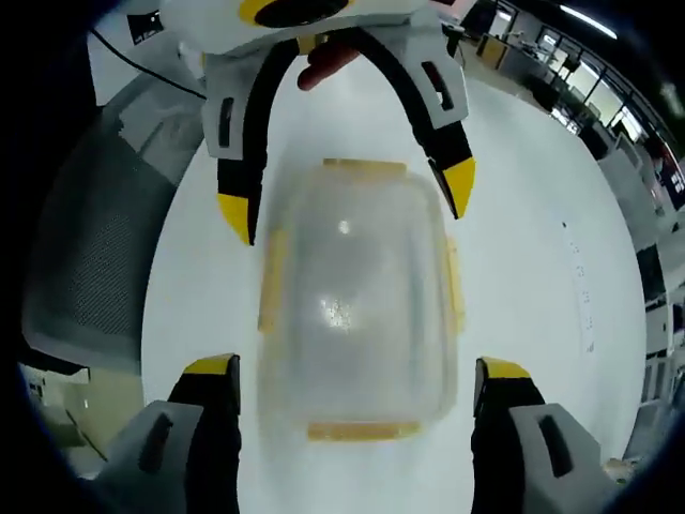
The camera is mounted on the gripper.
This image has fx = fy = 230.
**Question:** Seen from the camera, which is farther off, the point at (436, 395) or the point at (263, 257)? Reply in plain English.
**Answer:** The point at (263, 257) lies farther out.

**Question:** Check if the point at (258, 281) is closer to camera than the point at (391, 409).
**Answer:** No.

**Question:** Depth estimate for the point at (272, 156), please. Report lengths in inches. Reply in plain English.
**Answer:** It's about 9.8 inches away.

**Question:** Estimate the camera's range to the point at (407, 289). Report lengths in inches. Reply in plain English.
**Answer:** Somewhere near 7.8 inches.

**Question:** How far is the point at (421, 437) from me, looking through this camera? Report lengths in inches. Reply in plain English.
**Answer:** Somewhere near 5.9 inches.

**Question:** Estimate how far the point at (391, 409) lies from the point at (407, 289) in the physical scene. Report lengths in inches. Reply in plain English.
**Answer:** 4.3 inches

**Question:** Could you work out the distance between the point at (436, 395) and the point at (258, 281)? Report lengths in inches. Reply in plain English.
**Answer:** That's roughly 7.5 inches.

